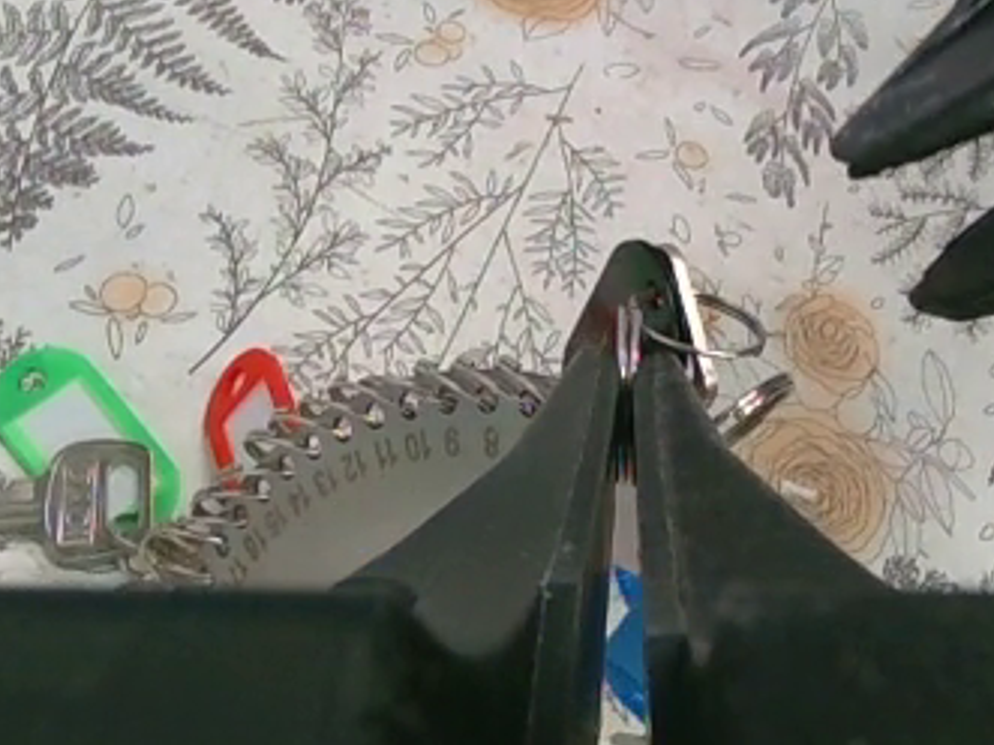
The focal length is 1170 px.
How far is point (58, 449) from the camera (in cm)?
23.6
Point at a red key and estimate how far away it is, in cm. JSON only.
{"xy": [247, 395], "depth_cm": 25.3}
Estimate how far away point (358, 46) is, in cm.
31.6
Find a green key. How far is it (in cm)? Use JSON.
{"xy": [67, 422], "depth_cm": 24.0}
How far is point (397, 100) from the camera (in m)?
0.309
